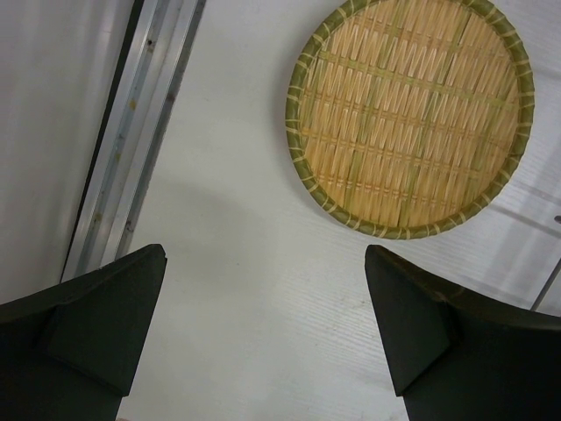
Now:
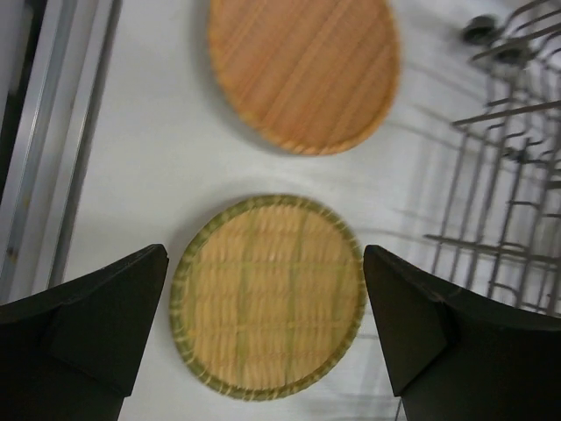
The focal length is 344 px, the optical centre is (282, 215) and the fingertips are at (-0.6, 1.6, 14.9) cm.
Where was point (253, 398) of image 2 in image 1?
[358, 227]
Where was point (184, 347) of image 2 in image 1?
[295, 141]
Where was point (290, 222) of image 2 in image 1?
[445, 25]
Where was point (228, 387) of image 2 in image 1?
[333, 204]
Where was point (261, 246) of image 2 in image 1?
[402, 53]
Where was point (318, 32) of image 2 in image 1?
out of view
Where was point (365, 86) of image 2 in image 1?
out of view
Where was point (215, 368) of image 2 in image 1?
[322, 180]
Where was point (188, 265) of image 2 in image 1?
[316, 47]
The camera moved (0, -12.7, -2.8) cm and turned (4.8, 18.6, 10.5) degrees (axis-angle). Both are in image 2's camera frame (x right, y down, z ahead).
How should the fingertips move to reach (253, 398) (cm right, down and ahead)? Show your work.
In image 1: (358, 227)
Lens distortion: small
Without the rotation = (358, 227) rotated by (-4.8, -18.6, -10.5) degrees = (249, 252)
Shift in y = 252 − 398 = -146 px
Pixels from centre = 252 − 215 = 37 px
Depth = (focal length × move down − pixels from centre × move ahead) / shift = (344 × (-12.7) − 37 × (-2.8)) / (-146) = (-4368.8 − (-103.6)) / (-146) = -4265.2 / (-146) = 29.2 cm
Right of the camera ≈ -2.4 cm
Down from the camera ≈ 15.7 cm
Offset = (right, down, depth) − fingertips = (-2.4, 15.7, 29.2) − (-0.6, 1.6, 14.9) = (-1.8, 14.1, 14.3) cm
Between the fingers? no
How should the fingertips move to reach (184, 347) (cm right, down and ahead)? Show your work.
In image 1: (295, 141)
Lens distortion: small
Without the rotation = (295, 141) rotated by (-4.8, -18.6, -10.5) degrees = (170, 177)
Shift in y = 177 − 347 = -170 px
Pixels from centre = 177 − 215 = -38 px
Depth = (focal length × move down − pixels from centre × move ahead) / shift = (344 × (-12.7) − (-38) × (-2.8)) / (-170) = (-4368.8 − 106.4) / (-170) = -4475.2 / (-170) = 26.3 cm
Right of the camera = (x − centre x) × depth / focal length = (184 − 282) × 26.3 / 344 = -7.5 cm
Down from the camera = (y − centre y) × depth / focal length = (347 − 215) × 26.3 / 344 = 10.1 cm
Offset = (right, down, depth) − fingertips = (-7.5, 10.1, 26.3) − (-0.6, 1.6, 14.9) = (-6.9, 8.5, 11.4) cm
Between the fingers? no
